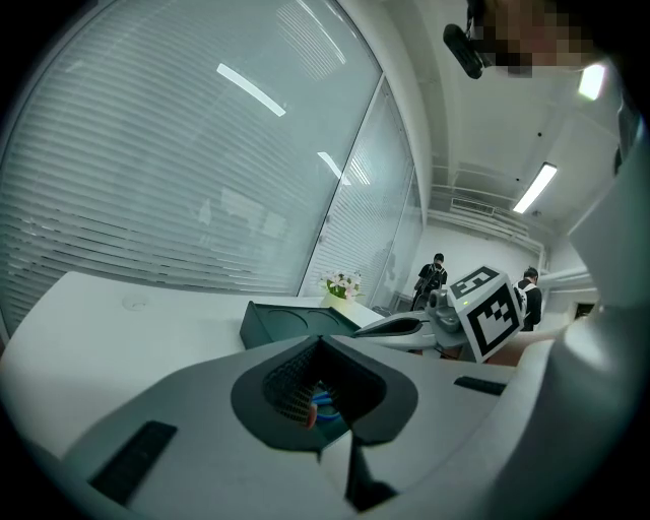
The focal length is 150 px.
The camera's distance to the spot at (318,241) comes out to 0.67 m.
With the spot at (400,240) set to zero depth, the spot at (452,266) sits at 1.17 m.
The spot at (464,258) lies at roughly 2.87 m from the camera.
As for the spot at (404,177) and the spot at (407,260), the farther away is the spot at (407,260).
